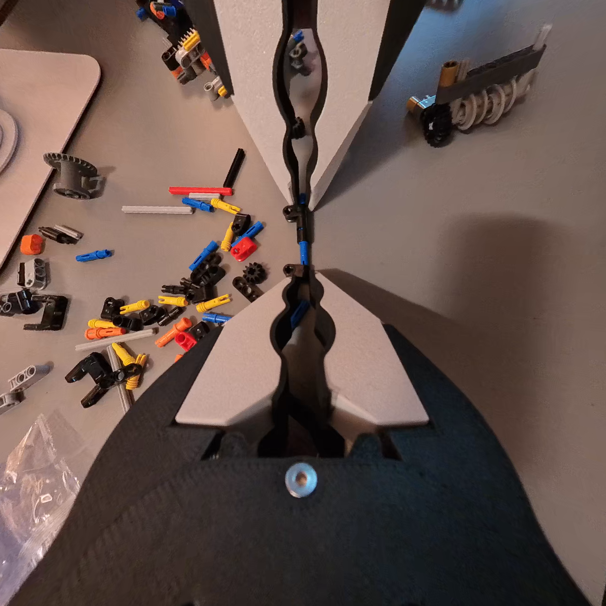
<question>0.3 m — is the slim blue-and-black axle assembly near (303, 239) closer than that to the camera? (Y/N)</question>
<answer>Y</answer>
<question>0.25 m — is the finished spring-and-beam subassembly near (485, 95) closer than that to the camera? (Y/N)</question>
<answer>Y</answer>
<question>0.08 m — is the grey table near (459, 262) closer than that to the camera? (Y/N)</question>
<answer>N</answer>
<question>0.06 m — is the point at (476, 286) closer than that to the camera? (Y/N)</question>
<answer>N</answer>
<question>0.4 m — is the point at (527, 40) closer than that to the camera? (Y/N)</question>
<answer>Y</answer>
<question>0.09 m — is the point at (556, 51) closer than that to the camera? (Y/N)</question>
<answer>N</answer>
